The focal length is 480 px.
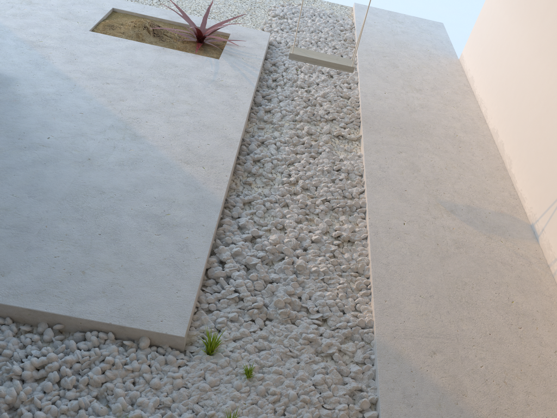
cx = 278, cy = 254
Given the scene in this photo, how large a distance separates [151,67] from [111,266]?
6.44 feet

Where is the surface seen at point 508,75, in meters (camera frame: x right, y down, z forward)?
(1.80, -1.39, 3.74)

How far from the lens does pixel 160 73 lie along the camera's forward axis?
3445mm

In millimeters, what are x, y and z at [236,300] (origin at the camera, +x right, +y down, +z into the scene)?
(-194, 211, 2216)

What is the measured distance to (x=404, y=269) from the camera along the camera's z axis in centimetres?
255

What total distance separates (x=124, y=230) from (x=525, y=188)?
2563 millimetres

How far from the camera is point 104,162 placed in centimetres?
263

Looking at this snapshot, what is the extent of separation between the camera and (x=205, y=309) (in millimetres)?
2176

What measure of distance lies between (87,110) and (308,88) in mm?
1743

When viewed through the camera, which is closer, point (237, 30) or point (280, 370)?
point (280, 370)

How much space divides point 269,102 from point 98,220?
1856 millimetres

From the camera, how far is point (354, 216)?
112 inches

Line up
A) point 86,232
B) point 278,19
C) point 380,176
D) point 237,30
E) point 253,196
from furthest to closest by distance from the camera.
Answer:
1. point 278,19
2. point 237,30
3. point 380,176
4. point 253,196
5. point 86,232

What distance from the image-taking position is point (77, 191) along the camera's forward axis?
95.5 inches

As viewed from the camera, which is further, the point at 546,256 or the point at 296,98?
the point at 296,98

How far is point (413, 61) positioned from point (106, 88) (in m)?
2.93

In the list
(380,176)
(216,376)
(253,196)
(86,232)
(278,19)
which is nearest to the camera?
(216,376)

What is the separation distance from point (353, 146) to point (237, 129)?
2.84 ft

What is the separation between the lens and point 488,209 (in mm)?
3087

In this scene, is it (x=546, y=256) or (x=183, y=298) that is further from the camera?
(x=546, y=256)

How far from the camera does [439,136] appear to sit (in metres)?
3.66

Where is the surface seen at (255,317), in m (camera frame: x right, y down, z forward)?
(-0.10, 0.28, 2.17)

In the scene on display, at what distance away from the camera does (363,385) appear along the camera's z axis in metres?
2.03
